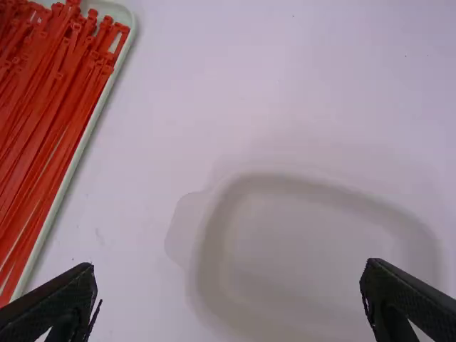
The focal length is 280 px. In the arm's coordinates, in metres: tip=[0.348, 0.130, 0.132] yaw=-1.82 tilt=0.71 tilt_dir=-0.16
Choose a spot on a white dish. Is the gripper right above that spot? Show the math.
White dish: at (119, 12)
Spot straight below the gripper: (247, 258)
Offset right in the picture ≈ -0.142 m
Offset up in the picture ≈ 0.280 m
Picture right, in the arm's axes = (cos(yaw), sin(yaw)) = (cos(-1.82), sin(-1.82)) = (-0.247, -0.969)
Picture up, in the arm's axes = (-sin(yaw), cos(yaw)) = (0.969, -0.247)
Move = offset right × picture right + offset up × picture up = -0.142 × (-0.247, -0.969) + 0.280 × (0.969, -0.247) = (0.306, 0.068) m
Goal = tip + move = (0.348, 0.130) + (0.306, 0.068) = (0.654, 0.198) m
Distance to move = √(0.306² + 0.068²) = 0.313 m
Lined up (within 0.02 m)? 0.313 ≥ 0.02, so no
